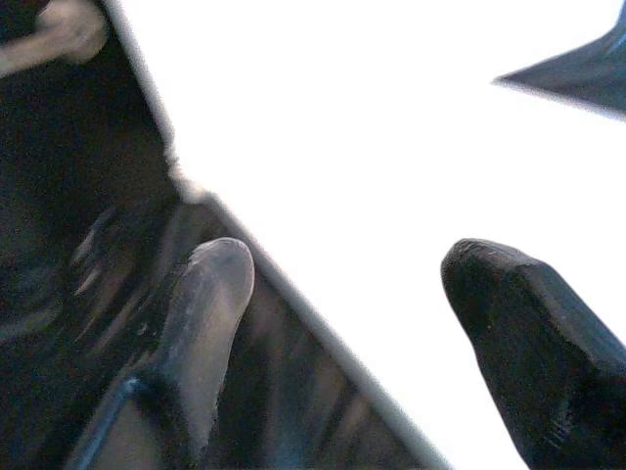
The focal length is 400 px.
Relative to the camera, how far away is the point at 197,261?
79 mm

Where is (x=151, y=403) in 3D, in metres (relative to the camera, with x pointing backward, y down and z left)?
(-0.058, 0.024, 0.024)

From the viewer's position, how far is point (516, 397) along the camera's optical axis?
0.071 metres

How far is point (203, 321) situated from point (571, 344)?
5.8cm

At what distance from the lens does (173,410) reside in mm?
60

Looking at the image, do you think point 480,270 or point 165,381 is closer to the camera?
point 165,381

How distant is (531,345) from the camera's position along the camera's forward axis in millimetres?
67

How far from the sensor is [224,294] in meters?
0.079

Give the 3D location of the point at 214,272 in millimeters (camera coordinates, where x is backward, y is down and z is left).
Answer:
(-78, 7, 20)

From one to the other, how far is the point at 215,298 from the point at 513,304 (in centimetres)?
5.4

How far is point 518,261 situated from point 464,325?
0.024 meters

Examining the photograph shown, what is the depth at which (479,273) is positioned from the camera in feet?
0.277

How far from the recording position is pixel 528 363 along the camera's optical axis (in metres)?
0.068

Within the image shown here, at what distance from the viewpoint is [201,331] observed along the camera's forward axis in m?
0.067

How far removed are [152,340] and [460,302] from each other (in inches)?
2.63

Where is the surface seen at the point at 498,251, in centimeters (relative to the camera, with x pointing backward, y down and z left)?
(-8.5, 0.3, -3.9)

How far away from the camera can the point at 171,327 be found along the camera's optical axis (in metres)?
0.063
